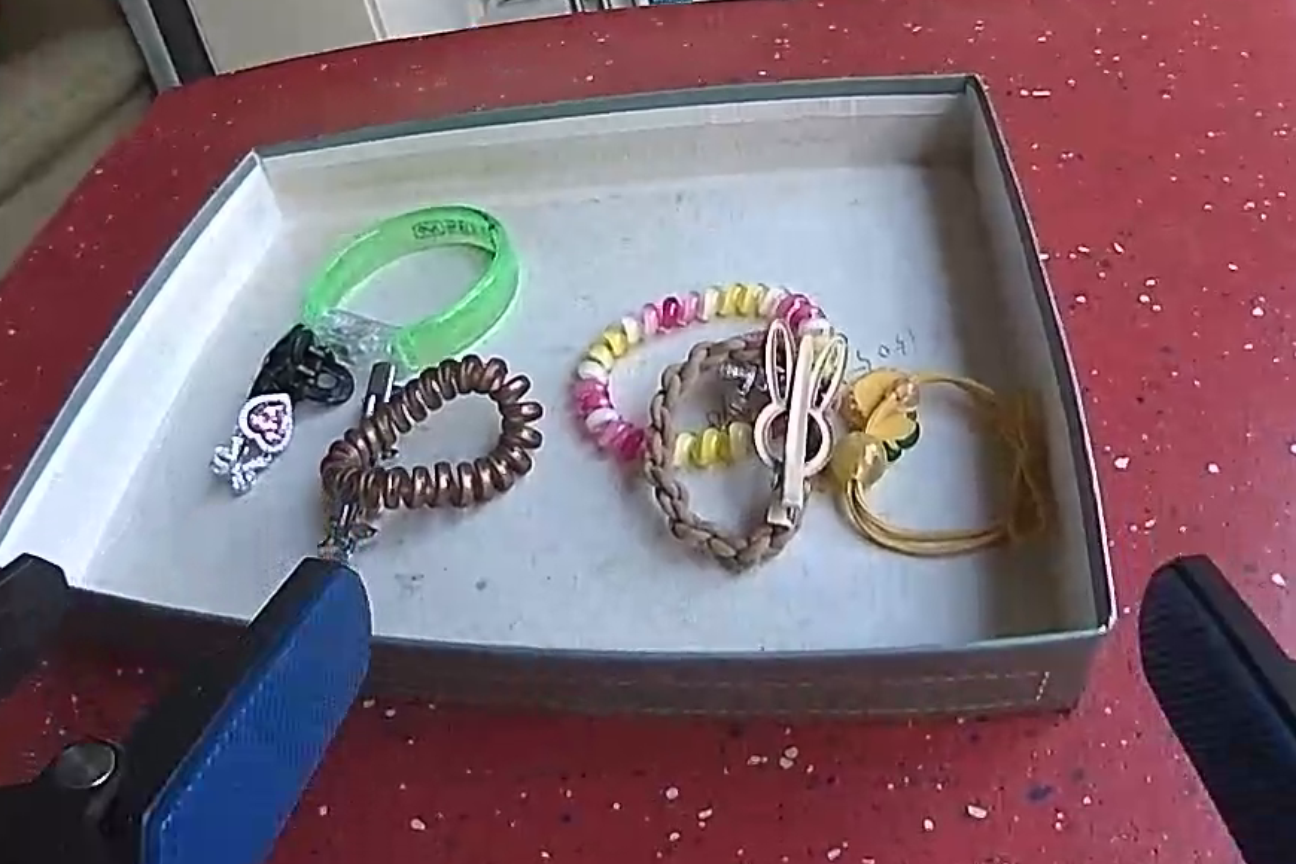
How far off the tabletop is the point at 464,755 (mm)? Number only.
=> 0
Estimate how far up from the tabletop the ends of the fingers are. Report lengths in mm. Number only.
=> 75
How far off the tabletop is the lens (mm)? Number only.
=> 187
